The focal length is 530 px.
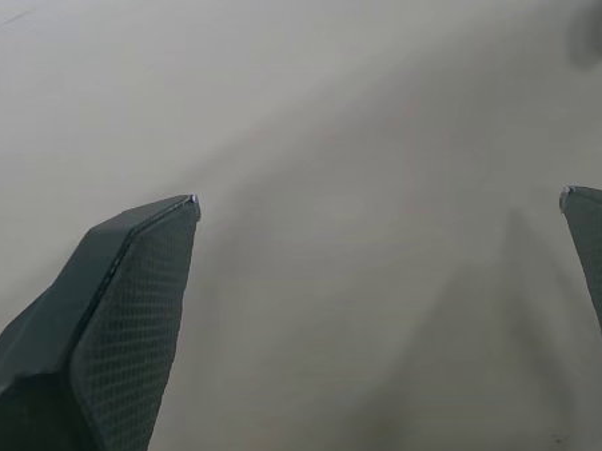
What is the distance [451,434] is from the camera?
0.320ft

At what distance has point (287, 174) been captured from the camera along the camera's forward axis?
0.478ft

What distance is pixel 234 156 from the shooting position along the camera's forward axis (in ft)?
0.500

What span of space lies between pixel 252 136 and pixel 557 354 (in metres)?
0.100

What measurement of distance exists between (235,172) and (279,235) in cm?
2.7

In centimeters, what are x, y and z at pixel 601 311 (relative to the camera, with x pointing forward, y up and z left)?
(8.7, -1.5, -5.2)

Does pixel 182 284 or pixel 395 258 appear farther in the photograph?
pixel 395 258

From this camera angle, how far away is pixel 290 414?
4.07 inches

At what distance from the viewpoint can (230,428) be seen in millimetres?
101

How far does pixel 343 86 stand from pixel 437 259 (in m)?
0.071

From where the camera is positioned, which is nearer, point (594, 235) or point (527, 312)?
point (594, 235)

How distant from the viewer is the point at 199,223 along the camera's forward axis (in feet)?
0.449

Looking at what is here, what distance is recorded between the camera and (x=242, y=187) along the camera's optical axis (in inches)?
5.68

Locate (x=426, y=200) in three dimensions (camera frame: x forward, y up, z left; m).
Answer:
(0.135, 0.006, -0.033)

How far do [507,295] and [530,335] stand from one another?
0.41 inches

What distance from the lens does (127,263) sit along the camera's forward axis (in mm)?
71

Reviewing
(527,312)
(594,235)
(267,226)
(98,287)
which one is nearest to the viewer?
(98,287)

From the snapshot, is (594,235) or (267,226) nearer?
(594,235)

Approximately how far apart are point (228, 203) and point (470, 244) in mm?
63

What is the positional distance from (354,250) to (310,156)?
3.5 cm

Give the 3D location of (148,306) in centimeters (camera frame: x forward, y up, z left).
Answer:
(7.8, -1.2, 2.2)

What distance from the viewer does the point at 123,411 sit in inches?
2.73

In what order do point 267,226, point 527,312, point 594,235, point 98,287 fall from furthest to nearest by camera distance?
1. point 267,226
2. point 527,312
3. point 594,235
4. point 98,287
